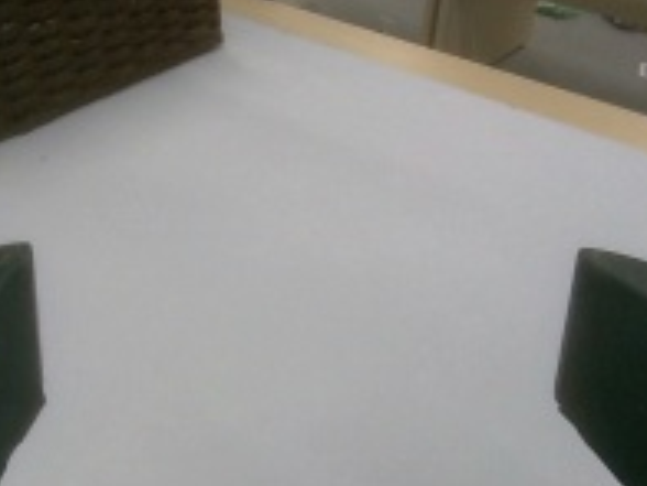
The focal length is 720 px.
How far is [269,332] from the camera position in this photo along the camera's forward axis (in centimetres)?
30.2

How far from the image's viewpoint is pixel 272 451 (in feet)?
0.83

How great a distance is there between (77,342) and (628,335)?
0.24m

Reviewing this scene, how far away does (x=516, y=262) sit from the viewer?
351 millimetres

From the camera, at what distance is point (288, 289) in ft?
1.06

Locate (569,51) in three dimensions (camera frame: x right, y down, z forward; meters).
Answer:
(0.722, -0.572, 2.237)

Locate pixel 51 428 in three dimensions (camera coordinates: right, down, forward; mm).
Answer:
(-100, 68, 254)

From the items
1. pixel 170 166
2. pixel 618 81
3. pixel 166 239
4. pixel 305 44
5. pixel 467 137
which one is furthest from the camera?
pixel 618 81

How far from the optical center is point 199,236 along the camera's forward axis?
1.155 feet

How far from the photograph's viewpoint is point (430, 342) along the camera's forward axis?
30.4 centimetres

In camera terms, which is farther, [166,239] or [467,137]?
[467,137]

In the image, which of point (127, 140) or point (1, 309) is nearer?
point (1, 309)

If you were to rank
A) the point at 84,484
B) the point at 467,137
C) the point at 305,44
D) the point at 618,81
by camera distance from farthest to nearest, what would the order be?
the point at 618,81 > the point at 305,44 > the point at 467,137 > the point at 84,484

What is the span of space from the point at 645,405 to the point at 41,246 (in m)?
0.30

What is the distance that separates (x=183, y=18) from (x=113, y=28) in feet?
0.20

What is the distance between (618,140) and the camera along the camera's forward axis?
45.4cm

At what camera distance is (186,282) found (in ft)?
1.06

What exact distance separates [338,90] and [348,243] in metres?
0.17

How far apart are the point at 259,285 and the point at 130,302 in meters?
0.06

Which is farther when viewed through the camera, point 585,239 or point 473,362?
point 585,239

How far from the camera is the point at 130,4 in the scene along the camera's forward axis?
458 millimetres

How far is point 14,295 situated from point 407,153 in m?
0.36

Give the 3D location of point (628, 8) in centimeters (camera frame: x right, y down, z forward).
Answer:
(63.3, -49.3, 159.0)
